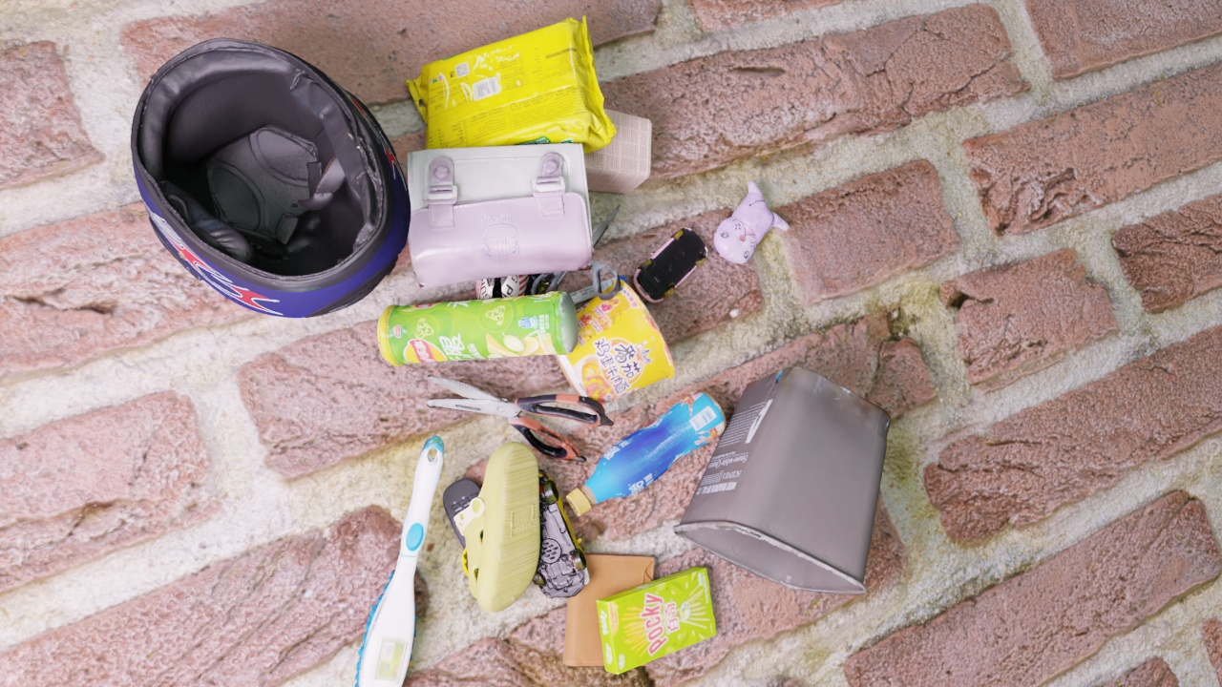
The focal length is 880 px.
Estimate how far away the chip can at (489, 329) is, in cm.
98.6
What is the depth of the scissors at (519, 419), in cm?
102.9
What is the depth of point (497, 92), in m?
0.996
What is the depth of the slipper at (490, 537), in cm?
98.9
